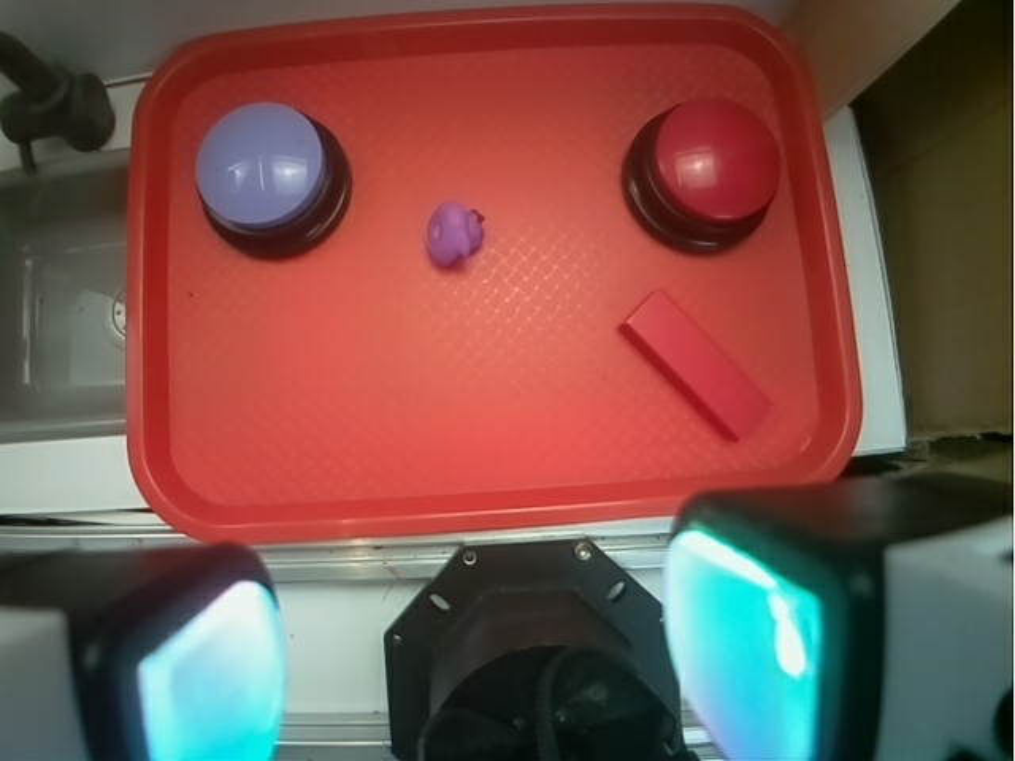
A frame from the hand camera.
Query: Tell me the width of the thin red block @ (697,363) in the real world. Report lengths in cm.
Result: Close to 3.4 cm.
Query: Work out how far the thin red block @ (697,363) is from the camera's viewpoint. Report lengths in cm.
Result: Roughly 28.4 cm from the viewpoint.
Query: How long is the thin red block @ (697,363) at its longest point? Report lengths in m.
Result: close to 0.092 m
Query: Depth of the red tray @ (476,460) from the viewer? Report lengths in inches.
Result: The depth is 11.2 in.
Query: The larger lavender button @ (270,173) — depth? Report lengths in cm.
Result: The camera is 25.8 cm from the larger lavender button @ (270,173).
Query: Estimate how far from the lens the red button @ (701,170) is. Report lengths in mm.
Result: Estimated at 274 mm.
